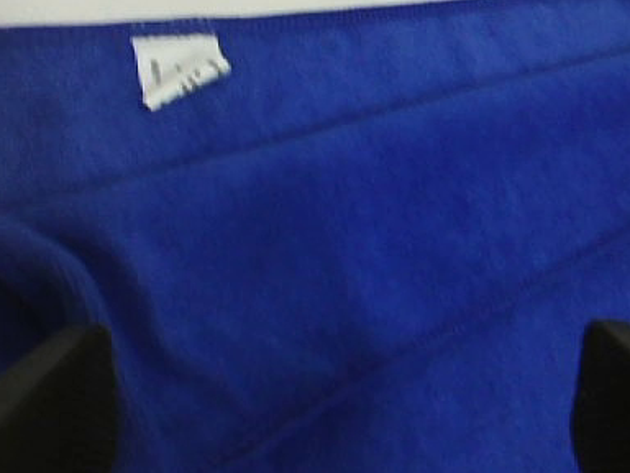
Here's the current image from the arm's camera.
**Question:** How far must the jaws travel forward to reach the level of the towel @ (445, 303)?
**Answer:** About 4.3 in.

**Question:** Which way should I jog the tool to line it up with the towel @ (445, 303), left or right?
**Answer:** Right.

